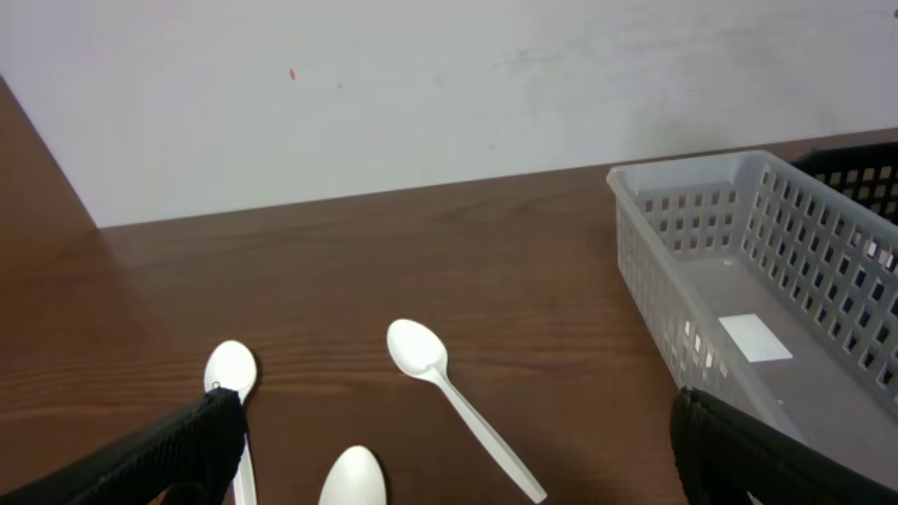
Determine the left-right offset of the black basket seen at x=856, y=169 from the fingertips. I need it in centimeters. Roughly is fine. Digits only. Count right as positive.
31
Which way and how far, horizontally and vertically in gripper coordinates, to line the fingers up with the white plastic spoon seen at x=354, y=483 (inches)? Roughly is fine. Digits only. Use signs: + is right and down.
[-2, 6]
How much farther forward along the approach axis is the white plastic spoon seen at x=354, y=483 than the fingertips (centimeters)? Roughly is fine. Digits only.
10
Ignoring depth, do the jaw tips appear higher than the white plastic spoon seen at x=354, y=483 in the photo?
yes
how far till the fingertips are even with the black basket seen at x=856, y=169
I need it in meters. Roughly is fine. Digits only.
0.27
